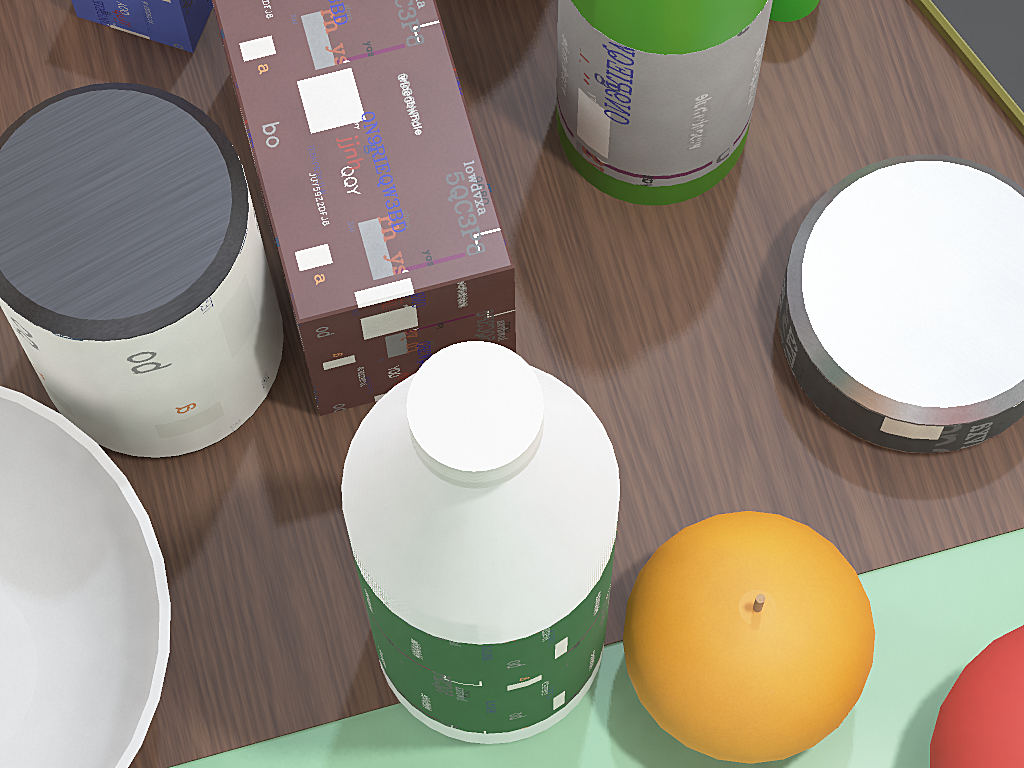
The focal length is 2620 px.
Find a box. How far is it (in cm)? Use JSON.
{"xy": [369, 187], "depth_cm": 72.4}
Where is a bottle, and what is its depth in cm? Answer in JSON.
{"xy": [484, 542], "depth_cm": 60.0}
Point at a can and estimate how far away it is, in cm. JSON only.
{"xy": [136, 269], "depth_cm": 68.5}
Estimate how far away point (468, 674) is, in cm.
67.1
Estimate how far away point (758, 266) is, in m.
0.802
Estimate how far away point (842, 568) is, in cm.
71.6
